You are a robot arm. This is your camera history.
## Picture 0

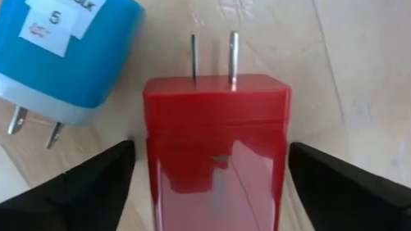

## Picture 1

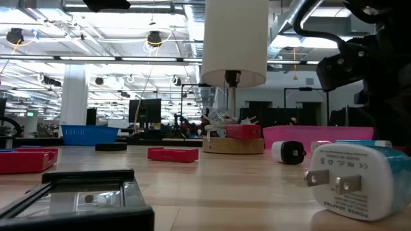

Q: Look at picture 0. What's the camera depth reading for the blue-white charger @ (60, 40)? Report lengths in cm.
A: 6.1 cm.
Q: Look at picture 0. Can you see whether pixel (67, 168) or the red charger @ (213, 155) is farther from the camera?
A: Pixel (67, 168).
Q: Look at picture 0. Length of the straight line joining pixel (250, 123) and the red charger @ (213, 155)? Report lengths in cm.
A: 1.5 cm.
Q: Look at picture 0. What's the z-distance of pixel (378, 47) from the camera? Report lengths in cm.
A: 11.0 cm.
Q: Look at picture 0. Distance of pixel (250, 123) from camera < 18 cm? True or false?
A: True.
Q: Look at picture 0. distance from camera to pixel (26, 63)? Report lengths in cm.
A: 6.2 cm.
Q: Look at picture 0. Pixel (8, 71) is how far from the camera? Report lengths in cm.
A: 6.2 cm.
